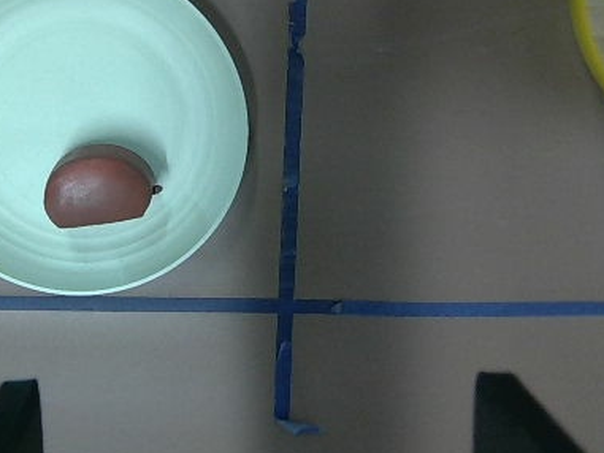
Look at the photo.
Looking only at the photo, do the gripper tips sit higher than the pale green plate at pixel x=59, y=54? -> No.
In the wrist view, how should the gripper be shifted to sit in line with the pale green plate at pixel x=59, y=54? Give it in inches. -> Left 3.8 in; up 2.9 in.
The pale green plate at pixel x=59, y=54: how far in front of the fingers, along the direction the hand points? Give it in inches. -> 11.3 in.
